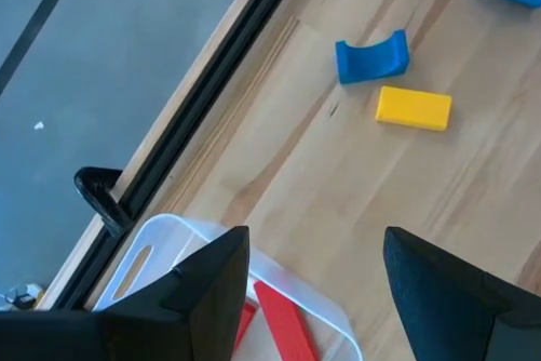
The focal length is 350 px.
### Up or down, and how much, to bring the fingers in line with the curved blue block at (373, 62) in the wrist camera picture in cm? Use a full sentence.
In the end effector frame, the vertical misalignment between the approach axis and the curved blue block at (373, 62) is 5.1 cm up.

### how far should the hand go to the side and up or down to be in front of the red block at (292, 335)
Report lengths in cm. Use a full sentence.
The alignment correction needed for the red block at (292, 335) in the tool frame is 0.9 cm left and 18.0 cm down.

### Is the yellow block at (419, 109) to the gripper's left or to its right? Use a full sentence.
The yellow block at (419, 109) lies to the gripper's right.

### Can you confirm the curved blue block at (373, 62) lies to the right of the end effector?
Yes.

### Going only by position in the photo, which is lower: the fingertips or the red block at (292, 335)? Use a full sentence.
The red block at (292, 335) is lower in the photo.

